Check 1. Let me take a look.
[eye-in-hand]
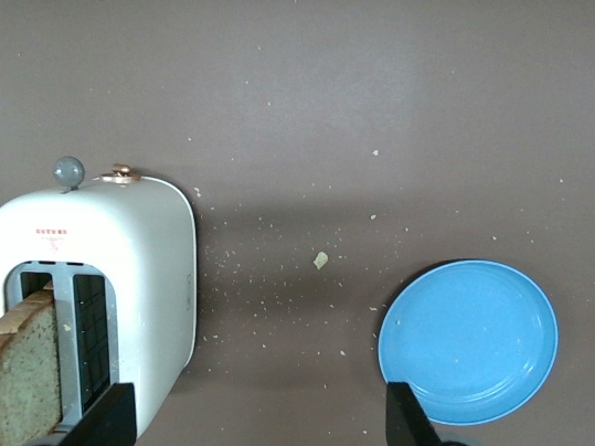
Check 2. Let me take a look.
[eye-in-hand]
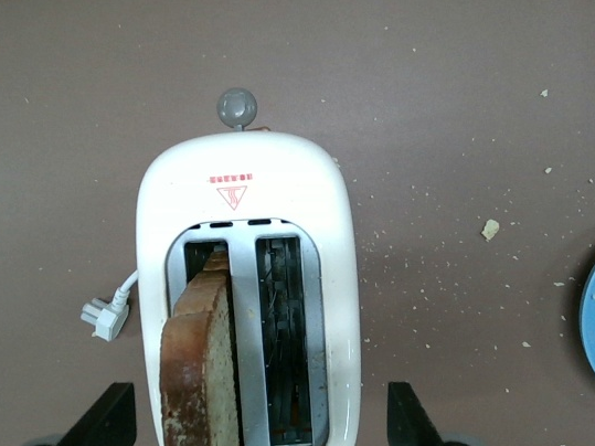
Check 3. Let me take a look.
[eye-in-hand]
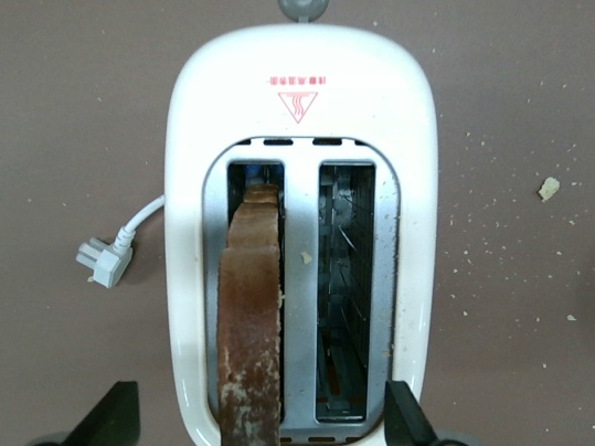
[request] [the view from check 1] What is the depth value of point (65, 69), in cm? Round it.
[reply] ~45 cm
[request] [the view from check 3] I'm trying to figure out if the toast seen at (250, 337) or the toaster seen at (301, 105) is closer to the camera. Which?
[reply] The toast
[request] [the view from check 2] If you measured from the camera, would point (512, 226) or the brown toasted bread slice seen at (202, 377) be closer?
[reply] The brown toasted bread slice seen at (202, 377)
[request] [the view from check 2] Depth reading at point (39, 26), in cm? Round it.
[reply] ~39 cm
